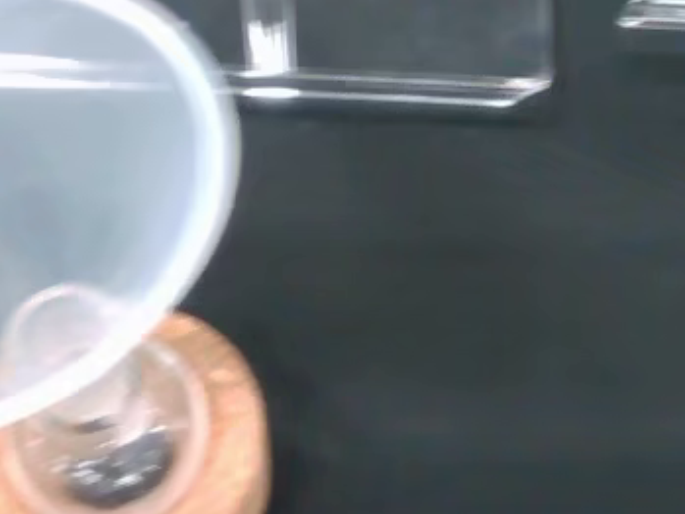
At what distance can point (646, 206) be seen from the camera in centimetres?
38.3

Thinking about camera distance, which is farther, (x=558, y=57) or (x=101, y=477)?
(x=558, y=57)

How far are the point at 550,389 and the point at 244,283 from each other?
0.320 feet

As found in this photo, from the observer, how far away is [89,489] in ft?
1.01

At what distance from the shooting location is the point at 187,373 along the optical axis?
32.2 centimetres

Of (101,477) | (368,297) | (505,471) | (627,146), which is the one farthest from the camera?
(627,146)

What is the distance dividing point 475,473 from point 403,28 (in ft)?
0.54

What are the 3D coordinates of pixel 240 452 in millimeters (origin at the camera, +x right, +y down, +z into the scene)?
(-27, 51, 316)

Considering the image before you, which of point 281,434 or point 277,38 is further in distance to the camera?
point 277,38

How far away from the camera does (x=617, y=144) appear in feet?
1.30

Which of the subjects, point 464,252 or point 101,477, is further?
point 464,252

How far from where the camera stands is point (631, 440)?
0.34 m

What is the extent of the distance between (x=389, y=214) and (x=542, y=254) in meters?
0.05

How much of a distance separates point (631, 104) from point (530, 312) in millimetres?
89

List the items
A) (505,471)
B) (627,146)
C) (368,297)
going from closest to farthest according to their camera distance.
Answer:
(505,471), (368,297), (627,146)

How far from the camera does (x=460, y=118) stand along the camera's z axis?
0.40 metres

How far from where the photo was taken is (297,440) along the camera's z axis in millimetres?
342

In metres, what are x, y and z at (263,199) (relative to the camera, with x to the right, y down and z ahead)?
(-0.025, -0.019, 0.384)

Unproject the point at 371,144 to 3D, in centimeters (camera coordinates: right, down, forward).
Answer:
(1.0, -3.7, 39.5)

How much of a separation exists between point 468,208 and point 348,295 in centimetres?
5.0

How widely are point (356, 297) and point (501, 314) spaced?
0.04 m

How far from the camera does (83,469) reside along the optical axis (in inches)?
12.03

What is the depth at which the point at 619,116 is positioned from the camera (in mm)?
401
